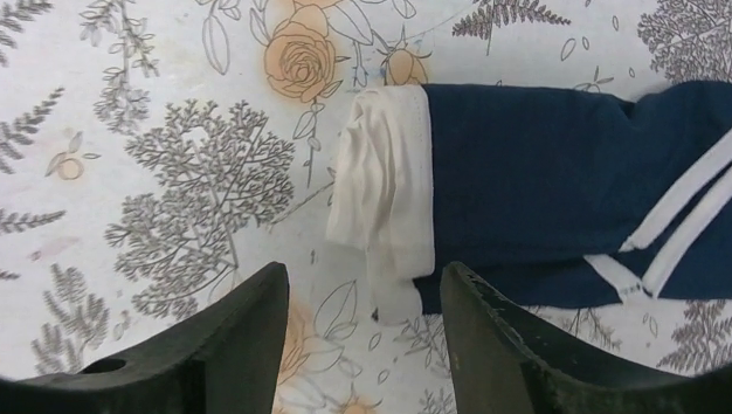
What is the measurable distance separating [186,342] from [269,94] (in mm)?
118

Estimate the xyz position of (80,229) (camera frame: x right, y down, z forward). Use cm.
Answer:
(-10.3, 0.8, 18.0)

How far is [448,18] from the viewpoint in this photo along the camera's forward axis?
19.4 cm

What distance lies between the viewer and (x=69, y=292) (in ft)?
0.597

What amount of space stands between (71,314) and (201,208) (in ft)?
0.199

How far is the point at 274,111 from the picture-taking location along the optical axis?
0.614ft

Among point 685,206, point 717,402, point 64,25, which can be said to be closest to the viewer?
point 717,402

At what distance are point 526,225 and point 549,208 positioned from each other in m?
0.010

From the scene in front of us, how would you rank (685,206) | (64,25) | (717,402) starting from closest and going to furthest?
(717,402)
(64,25)
(685,206)

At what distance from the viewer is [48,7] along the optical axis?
17.1 centimetres

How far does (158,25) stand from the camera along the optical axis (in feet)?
0.582

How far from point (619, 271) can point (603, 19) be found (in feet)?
0.334

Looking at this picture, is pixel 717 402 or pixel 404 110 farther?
pixel 404 110

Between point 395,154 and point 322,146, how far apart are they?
0.100 feet

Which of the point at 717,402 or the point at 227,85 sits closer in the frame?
the point at 717,402

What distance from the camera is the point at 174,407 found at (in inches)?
2.54

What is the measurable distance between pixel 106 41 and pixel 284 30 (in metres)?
0.062

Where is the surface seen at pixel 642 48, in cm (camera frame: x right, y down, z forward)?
(11.5, -6.6, 20.9)

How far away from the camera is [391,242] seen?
0.185 metres

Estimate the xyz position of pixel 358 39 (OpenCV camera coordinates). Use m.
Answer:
(-0.003, -0.063, 0.189)

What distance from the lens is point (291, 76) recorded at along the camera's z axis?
0.613 feet

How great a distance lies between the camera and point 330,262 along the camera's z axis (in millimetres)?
197
